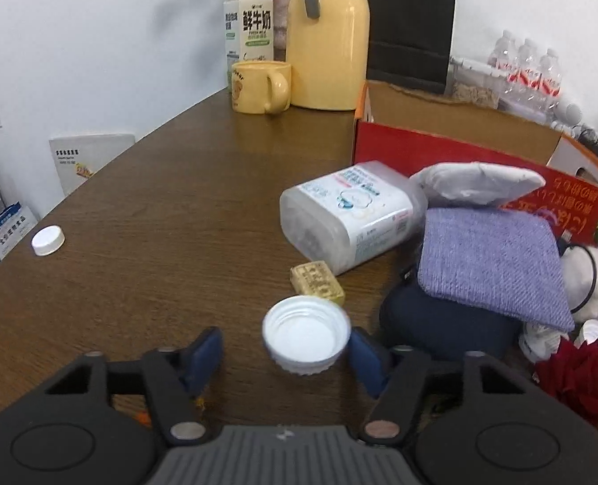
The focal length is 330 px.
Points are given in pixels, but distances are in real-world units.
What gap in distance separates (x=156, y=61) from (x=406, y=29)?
63.8 centimetres

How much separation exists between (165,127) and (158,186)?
0.20 metres

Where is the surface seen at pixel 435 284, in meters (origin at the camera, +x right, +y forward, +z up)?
(0.068, 0.154, -0.020)

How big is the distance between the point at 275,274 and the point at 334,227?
0.05 meters

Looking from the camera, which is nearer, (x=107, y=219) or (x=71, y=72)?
(x=107, y=219)

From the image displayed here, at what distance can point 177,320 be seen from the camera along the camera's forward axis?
7.01 inches

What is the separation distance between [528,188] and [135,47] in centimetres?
95.9

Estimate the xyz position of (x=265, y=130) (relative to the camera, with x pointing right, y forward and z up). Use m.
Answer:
(-0.045, 0.433, 0.152)

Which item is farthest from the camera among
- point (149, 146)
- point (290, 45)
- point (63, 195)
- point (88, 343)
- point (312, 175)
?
point (63, 195)

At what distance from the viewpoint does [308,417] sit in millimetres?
137

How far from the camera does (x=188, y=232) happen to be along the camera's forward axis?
24.4 centimetres

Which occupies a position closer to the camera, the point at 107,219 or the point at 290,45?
the point at 107,219

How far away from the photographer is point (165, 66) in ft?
2.48

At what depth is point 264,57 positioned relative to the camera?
22.55 inches

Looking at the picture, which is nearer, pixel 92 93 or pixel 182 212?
pixel 182 212

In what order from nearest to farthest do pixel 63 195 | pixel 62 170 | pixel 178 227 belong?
pixel 178 227 → pixel 62 170 → pixel 63 195

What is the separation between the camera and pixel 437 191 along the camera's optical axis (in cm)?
20.3

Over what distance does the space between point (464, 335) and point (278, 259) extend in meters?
0.13

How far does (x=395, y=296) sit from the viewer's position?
0.17m

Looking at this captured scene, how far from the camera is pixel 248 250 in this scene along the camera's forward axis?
0.755 ft

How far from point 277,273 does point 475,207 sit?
142mm

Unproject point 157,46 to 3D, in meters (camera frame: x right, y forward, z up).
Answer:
(-0.374, 0.721, 0.533)

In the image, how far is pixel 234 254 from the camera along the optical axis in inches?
8.90
